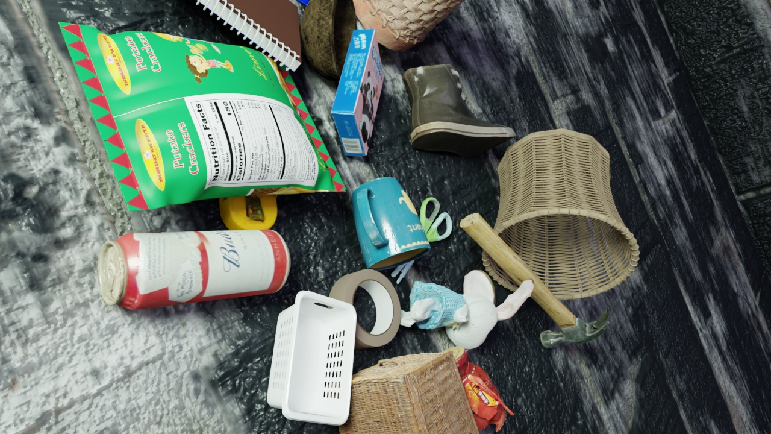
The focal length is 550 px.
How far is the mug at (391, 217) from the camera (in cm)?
69.4
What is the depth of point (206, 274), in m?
0.491
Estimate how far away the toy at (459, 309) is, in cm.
75.5
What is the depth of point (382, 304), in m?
0.661
